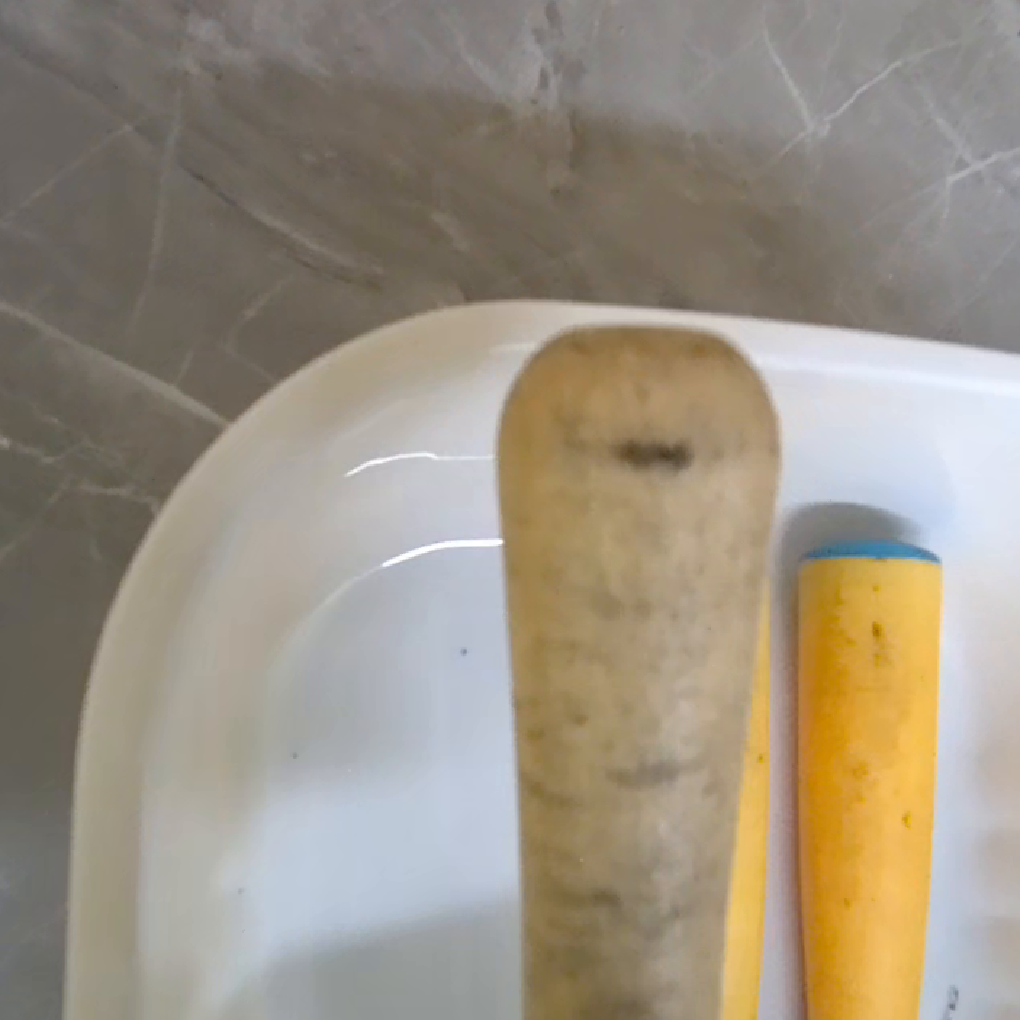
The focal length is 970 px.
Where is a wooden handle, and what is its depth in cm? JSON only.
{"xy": [865, 585], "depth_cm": 16.8}
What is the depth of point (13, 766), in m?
0.146
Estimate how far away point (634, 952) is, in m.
0.074
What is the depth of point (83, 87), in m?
0.160
